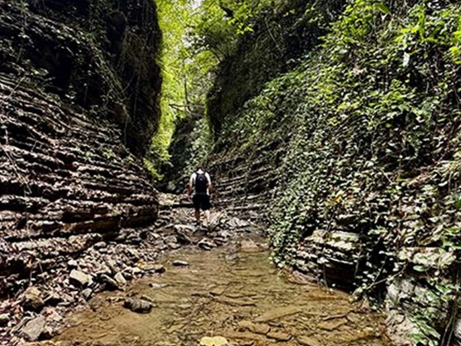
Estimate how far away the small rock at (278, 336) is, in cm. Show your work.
Edges: (266, 335), (291, 337)
Physical size ≈ 28.7 cm
Apparent size = √((291 − 266)² + (337 − 335)²) = 25 px
Focal length ≈ 320 px
Distance from the camera = focal length × physical size ÷ apparent size = 320 × 28.7 ÷ 25 = 367.4 cm
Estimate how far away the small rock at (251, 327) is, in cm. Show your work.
Edges: (237, 324), (270, 330)
Physical size ≈ 39.8 cm
Apparent size = √((270 − 237)² + (330 − 324)²) = 34 px
Distance from the camera = focal length × physical size ÷ apparent size = 320 × 39.8 ÷ 34 = 374.6 cm
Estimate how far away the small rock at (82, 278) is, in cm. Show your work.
Edges: (69, 273), (91, 283)
Physical size ≈ 38.2 cm
Apparent size = √((91 − 69)² + (283 − 273)²) = 24 px
Distance from the camera = focal length × physical size ÷ apparent size = 320 × 38.2 ÷ 24 = 509.3 cm
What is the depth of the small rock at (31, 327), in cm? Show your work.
Edges: (44, 317), (24, 338)
Physical size ≈ 32.7 cm
Apparent size = √((44 − 24)² + (338 − 317)²) = 29 px
Distance from the camera = focal length × physical size ÷ apparent size = 320 × 32.7 ÷ 29 = 360.8 cm
